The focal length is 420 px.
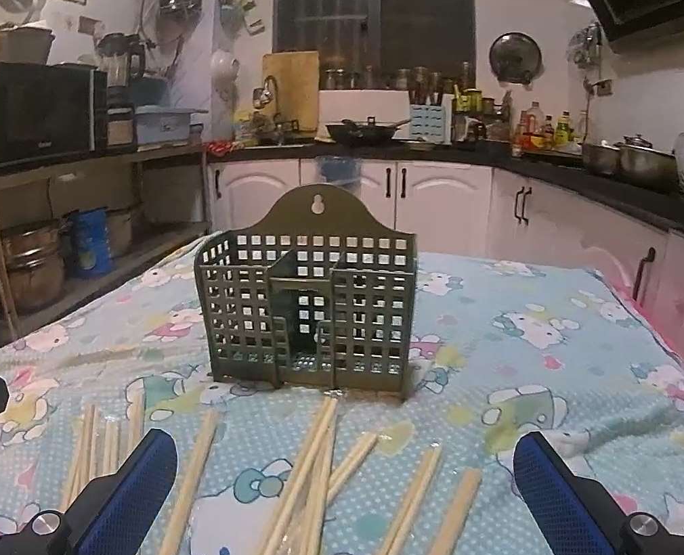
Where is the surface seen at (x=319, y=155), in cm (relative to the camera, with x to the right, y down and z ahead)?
(-9.3, -51.8, 170.5)

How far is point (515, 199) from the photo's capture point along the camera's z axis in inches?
53.55

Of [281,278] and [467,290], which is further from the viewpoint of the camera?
[467,290]

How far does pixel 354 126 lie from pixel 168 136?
0.77 meters

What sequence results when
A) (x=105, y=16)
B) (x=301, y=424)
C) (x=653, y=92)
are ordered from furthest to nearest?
(x=105, y=16) > (x=653, y=92) > (x=301, y=424)

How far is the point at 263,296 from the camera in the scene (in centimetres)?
32.8

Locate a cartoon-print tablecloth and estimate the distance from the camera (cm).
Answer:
[540,364], 37.1 cm

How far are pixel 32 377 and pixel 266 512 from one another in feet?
1.01

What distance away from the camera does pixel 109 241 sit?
3.926 ft

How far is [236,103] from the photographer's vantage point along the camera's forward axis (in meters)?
2.19

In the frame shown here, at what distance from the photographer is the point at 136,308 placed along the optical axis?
1.646 feet

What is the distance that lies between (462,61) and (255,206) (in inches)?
54.76

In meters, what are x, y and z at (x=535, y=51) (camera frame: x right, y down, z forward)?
(1.028, -1.258, 1.839)

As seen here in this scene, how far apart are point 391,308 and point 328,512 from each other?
0.15 metres

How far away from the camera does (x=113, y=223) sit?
1.21 m

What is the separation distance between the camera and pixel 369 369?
0.33 meters

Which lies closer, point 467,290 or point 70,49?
point 467,290

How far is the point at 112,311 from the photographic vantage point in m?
0.49

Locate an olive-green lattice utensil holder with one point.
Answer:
(309, 309)
